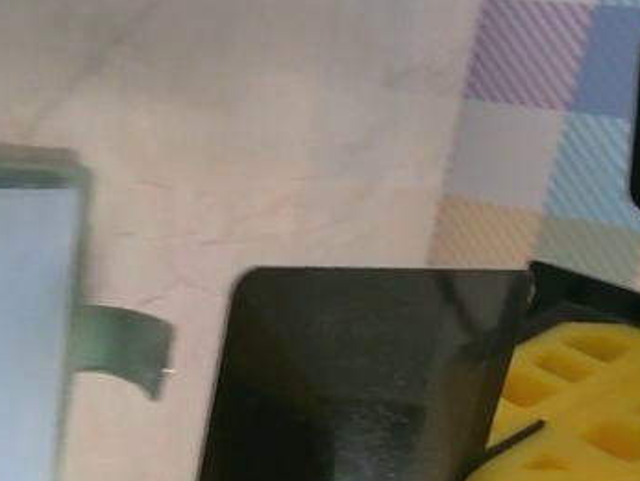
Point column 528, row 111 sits 67.5 centimetres from the camera.
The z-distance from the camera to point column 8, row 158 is 17.4 centimetres.
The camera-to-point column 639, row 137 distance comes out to 16.8 centimetres.
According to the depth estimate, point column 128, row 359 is 20.7 centimetres from the camera.
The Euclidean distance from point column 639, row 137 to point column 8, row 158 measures 14.5 centimetres.
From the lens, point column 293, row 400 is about 9.0 centimetres away.
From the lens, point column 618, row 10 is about 64.5 centimetres away.
